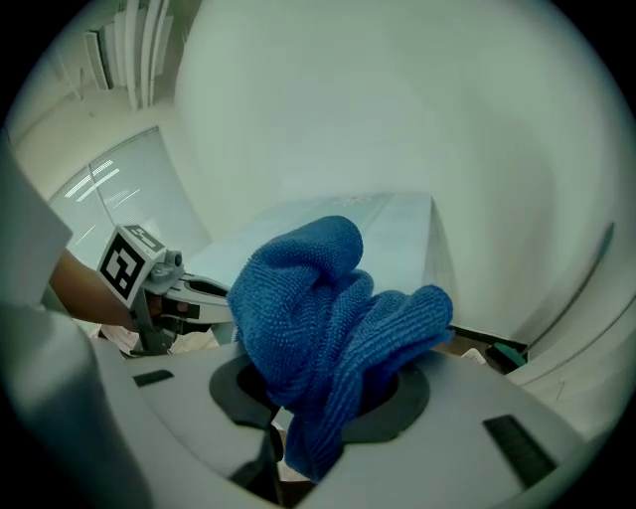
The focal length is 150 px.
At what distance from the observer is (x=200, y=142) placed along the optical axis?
3.379 ft

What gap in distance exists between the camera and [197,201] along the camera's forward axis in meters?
1.482

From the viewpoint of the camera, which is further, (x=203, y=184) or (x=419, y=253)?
(x=203, y=184)

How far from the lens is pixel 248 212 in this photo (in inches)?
42.08

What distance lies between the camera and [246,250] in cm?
44.1

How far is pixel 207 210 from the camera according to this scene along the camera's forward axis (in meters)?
1.430

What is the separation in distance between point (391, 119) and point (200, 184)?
5.924 ft

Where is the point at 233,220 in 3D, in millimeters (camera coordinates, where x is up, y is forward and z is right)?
(290, 1214, -769)

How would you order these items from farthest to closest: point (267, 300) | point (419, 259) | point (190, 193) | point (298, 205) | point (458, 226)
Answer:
point (190, 193) > point (298, 205) > point (458, 226) > point (419, 259) > point (267, 300)

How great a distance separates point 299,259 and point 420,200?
17.86 inches

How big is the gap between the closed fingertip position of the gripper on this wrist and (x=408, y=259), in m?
0.194

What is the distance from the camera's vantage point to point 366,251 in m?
0.270

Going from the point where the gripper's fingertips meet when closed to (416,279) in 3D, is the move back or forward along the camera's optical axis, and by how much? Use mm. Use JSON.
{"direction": "forward", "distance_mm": 82}

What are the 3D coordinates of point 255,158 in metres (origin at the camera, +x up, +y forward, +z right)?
(0.553, 0.759, -0.373)

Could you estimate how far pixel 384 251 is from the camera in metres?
0.255

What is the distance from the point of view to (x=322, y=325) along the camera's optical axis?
0.071 meters

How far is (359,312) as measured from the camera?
7.6 cm

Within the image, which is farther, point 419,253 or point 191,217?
point 191,217

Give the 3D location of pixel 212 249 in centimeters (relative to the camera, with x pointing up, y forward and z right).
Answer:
(1.6, 58.4, -47.6)

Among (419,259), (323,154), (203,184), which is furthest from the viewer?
(203,184)

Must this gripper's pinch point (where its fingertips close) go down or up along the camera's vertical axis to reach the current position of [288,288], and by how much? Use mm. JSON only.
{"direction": "up", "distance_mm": 37}

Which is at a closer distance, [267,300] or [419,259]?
[267,300]

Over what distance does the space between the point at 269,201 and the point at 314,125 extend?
1.697 ft

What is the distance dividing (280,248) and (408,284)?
0.188 m

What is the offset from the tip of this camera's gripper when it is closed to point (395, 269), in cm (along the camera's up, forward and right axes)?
(2.7, 10.8, 12.2)

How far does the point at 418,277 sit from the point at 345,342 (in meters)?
0.177

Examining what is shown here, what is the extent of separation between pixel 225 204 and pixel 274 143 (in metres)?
0.844
